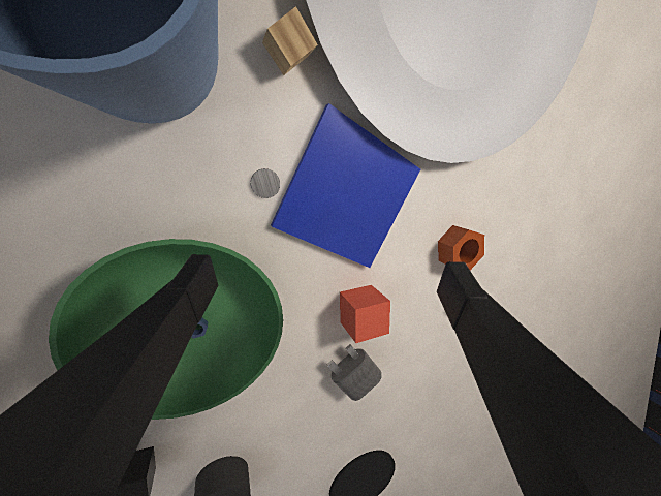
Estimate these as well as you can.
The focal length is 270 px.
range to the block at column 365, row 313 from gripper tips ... 10.1 cm
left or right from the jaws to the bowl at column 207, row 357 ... left
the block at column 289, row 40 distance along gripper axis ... 9.3 cm
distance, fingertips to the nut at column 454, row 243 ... 16.8 cm
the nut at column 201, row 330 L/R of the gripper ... left
